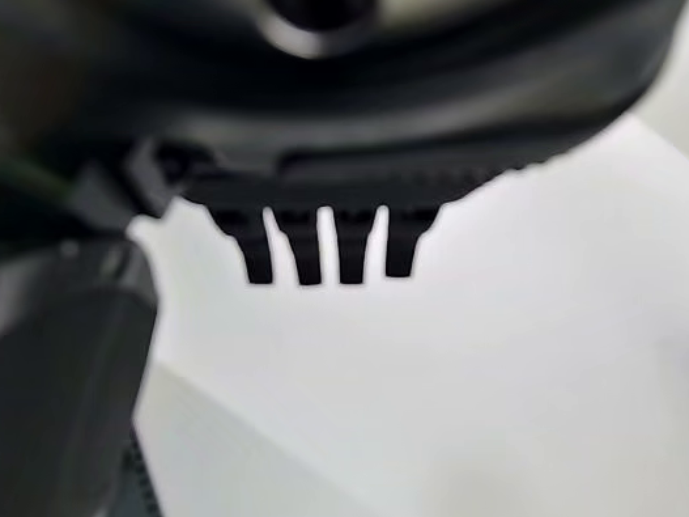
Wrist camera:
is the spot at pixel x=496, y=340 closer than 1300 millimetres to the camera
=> Yes
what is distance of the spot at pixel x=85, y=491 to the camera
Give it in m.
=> About 0.060 metres
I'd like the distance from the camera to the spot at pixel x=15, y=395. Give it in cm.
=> About 4.6 centimetres
